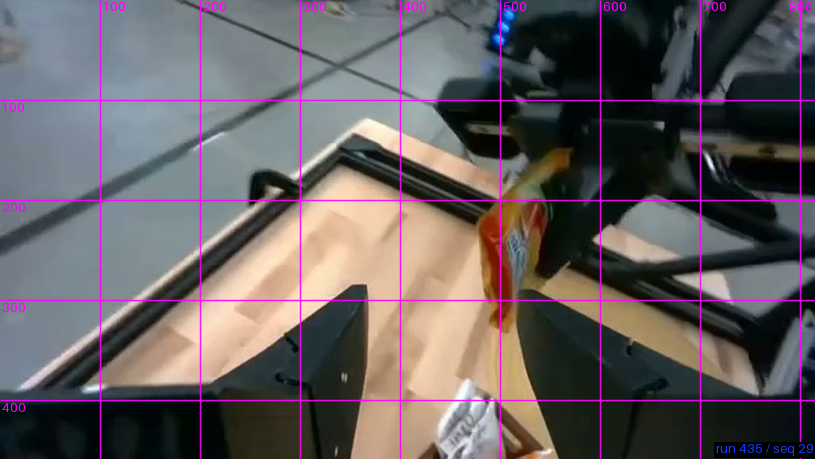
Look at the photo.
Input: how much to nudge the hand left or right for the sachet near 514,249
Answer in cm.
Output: Probably 3.3cm right.
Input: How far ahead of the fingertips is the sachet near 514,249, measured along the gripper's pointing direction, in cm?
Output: It's 6.3cm.
